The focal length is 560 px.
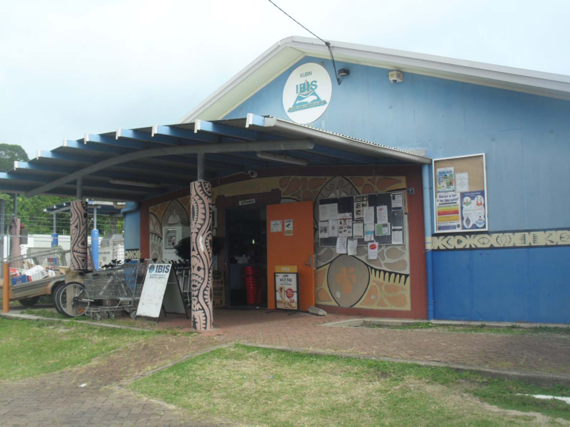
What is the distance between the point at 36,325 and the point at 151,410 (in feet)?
21.2

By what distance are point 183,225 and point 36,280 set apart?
3885 millimetres

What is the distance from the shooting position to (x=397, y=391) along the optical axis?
596cm

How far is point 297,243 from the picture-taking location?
12.3m

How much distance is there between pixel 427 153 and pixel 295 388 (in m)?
6.09

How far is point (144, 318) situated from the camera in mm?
11109

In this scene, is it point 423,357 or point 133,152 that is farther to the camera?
point 133,152

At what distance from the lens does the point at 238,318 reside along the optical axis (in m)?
11.4

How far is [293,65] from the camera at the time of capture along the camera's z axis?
44.3ft

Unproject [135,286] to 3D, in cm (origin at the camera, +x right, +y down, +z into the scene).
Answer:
(-303, 149, 1141)

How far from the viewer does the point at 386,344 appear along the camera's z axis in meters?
8.02

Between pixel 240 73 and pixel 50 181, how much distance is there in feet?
17.3

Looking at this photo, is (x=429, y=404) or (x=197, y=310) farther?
(x=197, y=310)

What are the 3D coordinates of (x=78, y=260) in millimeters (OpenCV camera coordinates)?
(-4666, 1057, 12750)

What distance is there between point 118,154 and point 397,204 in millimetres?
5526

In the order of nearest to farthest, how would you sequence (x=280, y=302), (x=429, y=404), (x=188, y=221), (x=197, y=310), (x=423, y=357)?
(x=429, y=404) → (x=423, y=357) → (x=197, y=310) → (x=280, y=302) → (x=188, y=221)

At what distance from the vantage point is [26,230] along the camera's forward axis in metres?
37.3

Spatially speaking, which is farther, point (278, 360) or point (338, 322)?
point (338, 322)

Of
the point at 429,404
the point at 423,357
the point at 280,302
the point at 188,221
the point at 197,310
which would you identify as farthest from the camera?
the point at 188,221

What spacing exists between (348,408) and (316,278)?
6569mm

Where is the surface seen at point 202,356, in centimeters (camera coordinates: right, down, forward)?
(-114, 196, 772)

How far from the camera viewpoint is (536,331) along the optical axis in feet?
29.1

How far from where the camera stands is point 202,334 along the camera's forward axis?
9203 mm
